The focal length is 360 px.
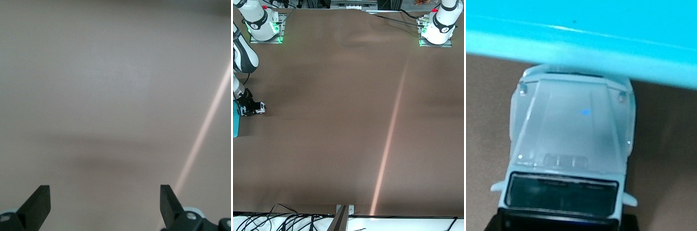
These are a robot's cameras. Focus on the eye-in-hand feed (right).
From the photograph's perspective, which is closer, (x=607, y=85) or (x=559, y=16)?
(x=607, y=85)

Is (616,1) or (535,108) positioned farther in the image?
(616,1)

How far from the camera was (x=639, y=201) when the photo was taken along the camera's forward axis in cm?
17.3

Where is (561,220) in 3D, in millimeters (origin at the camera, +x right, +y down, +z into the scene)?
(-7, 37, 127)

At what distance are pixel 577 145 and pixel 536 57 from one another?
4.6 cm

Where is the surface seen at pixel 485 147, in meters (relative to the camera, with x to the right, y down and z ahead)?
(-0.047, 0.016, 0.176)

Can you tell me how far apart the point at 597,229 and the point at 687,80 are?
7.7cm

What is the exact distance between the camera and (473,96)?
0.17 m

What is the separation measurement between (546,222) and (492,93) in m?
0.07

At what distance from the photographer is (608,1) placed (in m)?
0.16

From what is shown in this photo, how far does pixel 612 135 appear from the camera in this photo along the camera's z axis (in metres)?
0.14

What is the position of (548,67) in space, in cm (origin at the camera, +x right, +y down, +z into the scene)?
(-1.4, -2.0, 14.4)

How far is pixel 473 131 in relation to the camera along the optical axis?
0.18 meters

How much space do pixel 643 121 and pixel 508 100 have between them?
0.213 ft

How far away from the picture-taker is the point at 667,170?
169mm

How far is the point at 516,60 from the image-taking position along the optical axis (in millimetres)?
164

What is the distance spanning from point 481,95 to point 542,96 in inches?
1.90

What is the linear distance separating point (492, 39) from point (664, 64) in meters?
0.08

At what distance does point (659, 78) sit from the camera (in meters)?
0.16

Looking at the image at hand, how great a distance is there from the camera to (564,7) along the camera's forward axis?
16.0cm

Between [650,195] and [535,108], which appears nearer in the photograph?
[535,108]
